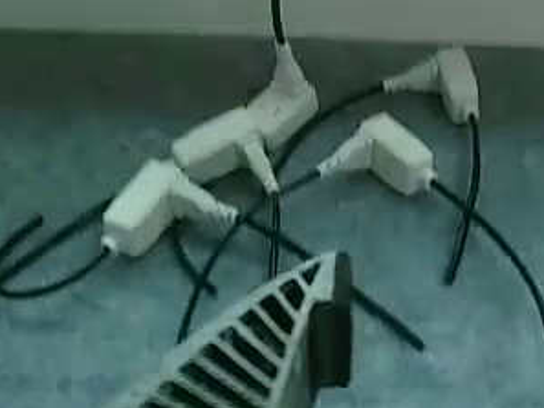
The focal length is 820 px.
distance from the point at column 61, row 83 to the point at column 57, row 317 in mm? No need to be exact.
Just about 198 millimeters.
Depth-wise, the point at column 152, row 269 or the point at column 61, row 83: which comes first?
Pretty sure it's the point at column 152, row 269.
I'd like the distance from the camera to the point at column 295, row 105. [mm] No need to be exact.
515 millimeters from the camera.
